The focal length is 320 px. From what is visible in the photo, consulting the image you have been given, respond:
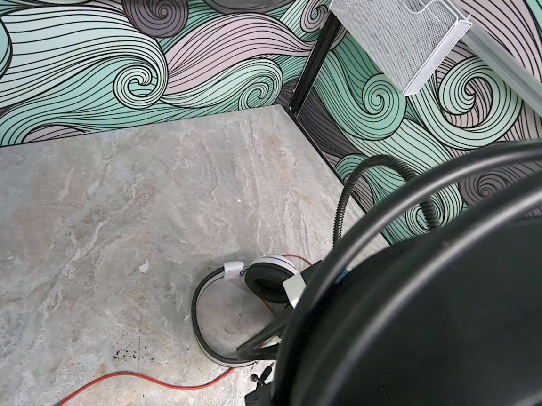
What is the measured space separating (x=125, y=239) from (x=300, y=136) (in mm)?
555

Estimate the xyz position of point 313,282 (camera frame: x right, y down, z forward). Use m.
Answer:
(0.011, 0.020, 0.081)

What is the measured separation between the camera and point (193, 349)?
1.671 feet

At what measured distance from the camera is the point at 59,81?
1.991ft

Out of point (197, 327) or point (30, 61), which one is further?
point (30, 61)

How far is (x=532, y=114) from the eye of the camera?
60.1 centimetres

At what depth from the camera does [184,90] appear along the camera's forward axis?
0.78 metres

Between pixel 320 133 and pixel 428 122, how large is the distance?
33.8 cm

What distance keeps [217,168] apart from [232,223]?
0.14 meters

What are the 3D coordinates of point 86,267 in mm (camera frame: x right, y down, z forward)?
(-304, 102, 527)

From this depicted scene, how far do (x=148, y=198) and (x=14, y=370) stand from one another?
0.33 metres

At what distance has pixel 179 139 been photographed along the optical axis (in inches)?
30.16

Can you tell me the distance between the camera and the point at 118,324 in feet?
1.62

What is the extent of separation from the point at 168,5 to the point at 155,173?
0.30m

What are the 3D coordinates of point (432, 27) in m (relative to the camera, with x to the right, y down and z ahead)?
(0.311, -0.312, 0.628)

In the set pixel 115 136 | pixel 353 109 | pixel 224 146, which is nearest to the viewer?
pixel 115 136

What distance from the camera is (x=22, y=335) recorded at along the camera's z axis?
44.6cm

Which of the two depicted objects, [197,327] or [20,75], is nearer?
[197,327]

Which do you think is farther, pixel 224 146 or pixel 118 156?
pixel 224 146

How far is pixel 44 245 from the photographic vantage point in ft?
1.73

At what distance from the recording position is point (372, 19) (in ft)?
2.33

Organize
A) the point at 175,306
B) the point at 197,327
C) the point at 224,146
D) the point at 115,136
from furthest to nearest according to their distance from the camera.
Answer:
the point at 224,146, the point at 115,136, the point at 175,306, the point at 197,327

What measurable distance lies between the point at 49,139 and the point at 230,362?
550mm
